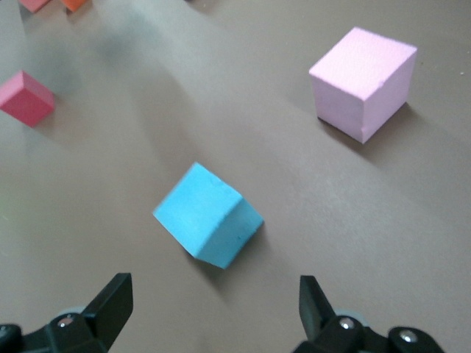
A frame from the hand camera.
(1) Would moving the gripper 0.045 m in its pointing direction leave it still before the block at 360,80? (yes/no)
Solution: yes
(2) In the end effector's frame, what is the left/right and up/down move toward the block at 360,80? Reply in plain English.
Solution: Roughly 0.110 m to the right and 0.129 m up.
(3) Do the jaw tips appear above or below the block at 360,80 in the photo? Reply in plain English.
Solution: In the photo, the jaw tips are below the block at 360,80.
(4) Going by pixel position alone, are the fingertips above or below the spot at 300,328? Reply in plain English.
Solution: The fingertips appear above the spot at 300,328 in the image.
